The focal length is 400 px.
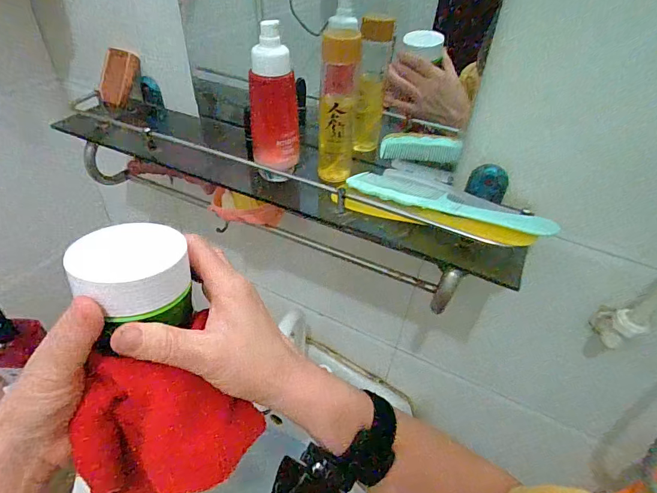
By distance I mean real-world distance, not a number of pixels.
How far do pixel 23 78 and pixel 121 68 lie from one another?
7.95 inches

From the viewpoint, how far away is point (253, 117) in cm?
40.6

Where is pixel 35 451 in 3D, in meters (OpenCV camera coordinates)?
(-0.177, 0.124, 0.239)

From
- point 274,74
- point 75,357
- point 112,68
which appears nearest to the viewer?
point 75,357

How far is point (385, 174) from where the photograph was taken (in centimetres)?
46.3

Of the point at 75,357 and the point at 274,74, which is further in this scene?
the point at 274,74

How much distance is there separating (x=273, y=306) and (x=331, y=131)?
0.414 m

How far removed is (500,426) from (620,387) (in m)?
0.203

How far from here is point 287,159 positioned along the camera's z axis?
424mm

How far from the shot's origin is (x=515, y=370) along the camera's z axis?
0.594 m

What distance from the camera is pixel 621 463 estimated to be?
556 millimetres

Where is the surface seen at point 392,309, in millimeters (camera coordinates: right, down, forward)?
(103, 101, 635)

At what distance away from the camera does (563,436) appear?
0.596 meters

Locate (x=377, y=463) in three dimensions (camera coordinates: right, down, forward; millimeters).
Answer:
(37, 163, 298)

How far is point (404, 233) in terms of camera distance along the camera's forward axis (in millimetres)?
394

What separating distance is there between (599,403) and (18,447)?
630 millimetres

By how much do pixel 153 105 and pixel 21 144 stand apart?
0.245 m

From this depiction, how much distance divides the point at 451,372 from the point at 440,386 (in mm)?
44

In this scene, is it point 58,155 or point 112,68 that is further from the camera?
point 58,155

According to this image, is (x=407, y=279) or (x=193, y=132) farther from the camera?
(x=193, y=132)

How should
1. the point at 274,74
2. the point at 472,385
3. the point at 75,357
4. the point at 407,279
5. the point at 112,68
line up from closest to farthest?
the point at 75,357 → the point at 274,74 → the point at 407,279 → the point at 112,68 → the point at 472,385

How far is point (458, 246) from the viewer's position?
14.72 inches

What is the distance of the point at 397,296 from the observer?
61.5 centimetres
